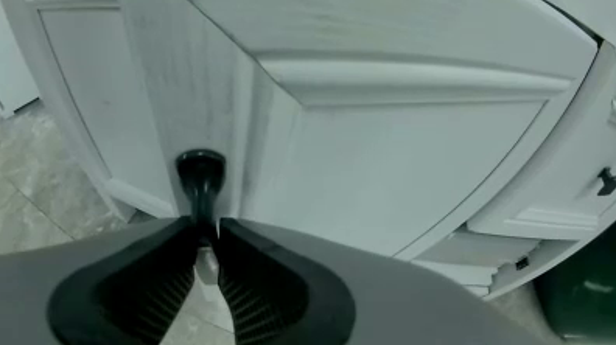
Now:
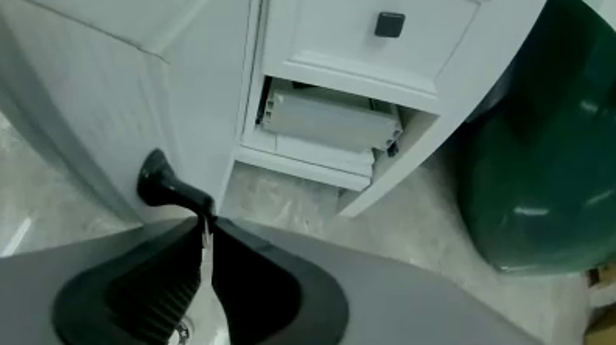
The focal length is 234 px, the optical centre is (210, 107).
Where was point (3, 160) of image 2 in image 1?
[21, 240]
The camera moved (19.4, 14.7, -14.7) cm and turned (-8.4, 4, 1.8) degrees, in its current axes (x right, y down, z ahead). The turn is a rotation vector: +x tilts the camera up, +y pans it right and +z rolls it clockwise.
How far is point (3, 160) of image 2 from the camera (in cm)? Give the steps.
In image 1: (21, 240)
Lens distortion: too large to triangulate
Depth by eye ≈ 72.7 cm
